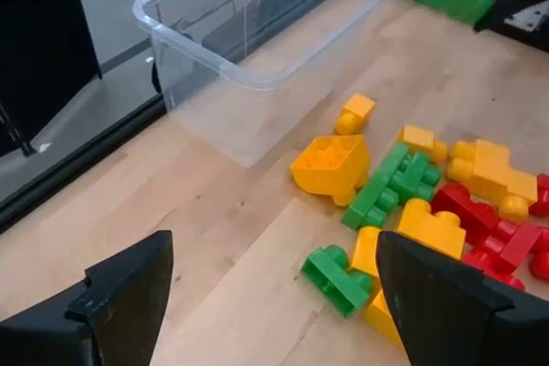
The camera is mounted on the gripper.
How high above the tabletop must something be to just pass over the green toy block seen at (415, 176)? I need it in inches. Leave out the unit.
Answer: 1.2
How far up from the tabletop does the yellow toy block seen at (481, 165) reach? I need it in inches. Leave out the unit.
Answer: 1.3
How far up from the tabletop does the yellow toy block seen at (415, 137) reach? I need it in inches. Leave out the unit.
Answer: 1.1
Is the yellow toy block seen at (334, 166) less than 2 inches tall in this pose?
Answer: No
